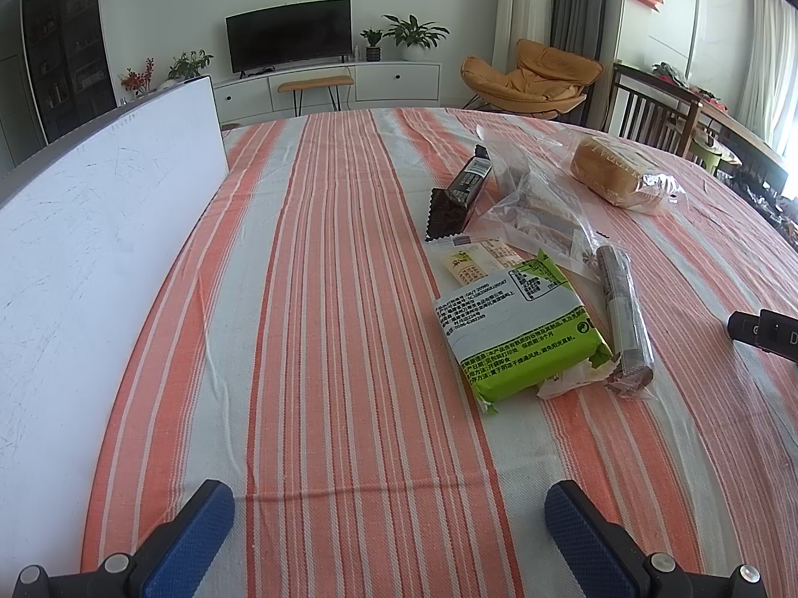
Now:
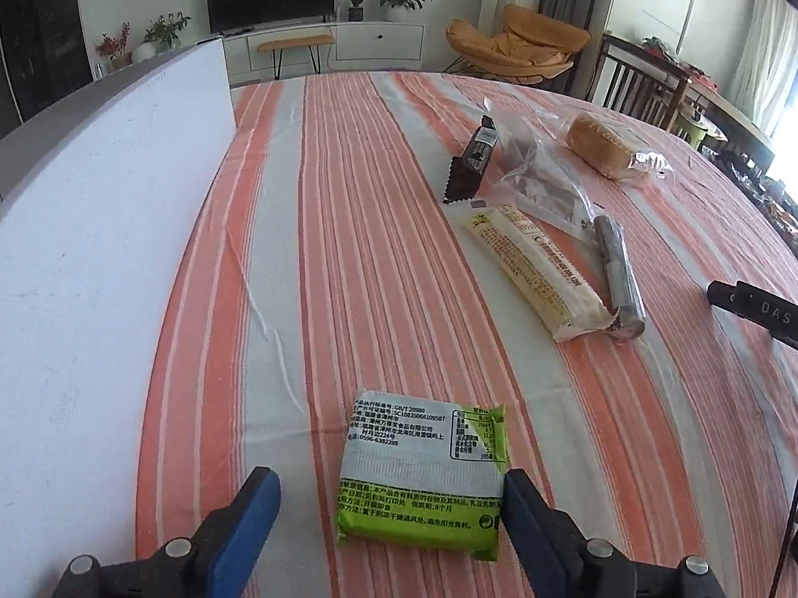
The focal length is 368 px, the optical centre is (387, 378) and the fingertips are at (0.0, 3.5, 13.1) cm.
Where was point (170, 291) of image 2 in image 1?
[136, 338]
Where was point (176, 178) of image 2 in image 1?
[147, 223]
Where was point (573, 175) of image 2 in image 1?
[574, 204]
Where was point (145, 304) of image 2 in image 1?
[103, 351]
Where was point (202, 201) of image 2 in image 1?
[183, 244]
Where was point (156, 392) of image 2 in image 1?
[109, 443]
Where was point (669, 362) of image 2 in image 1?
[684, 412]
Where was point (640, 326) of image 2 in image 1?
[647, 373]
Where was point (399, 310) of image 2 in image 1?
[359, 363]
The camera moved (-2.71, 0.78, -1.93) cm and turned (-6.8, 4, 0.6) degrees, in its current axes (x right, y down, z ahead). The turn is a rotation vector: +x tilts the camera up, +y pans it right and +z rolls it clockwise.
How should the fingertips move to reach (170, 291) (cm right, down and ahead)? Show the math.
Same point in image 1: (136, 338)
Lens distortion: too large to triangulate
Depth ≈ 15.9 cm
Right of the camera ≈ -11.0 cm
Down from the camera ≈ -4.4 cm
From the fingertips = (right, down, depth) − fingertips = (-11.0, -4.4, 15.9) − (0.0, 3.5, 13.1) = (-11.0, -7.9, 2.8) cm
Between the fingers? no
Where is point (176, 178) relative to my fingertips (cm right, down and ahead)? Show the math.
Same point in image 1: (147, 223)
Lens distortion: too large to triangulate
Depth ≈ 15.5 cm
Right of the camera ≈ -11.6 cm
Down from the camera ≈ -11.0 cm
From the fingertips = (right, down, depth) − fingertips = (-11.6, -11.0, 15.5) − (0.0, 3.5, 13.1) = (-11.6, -14.5, 2.4) cm
Between the fingers? no
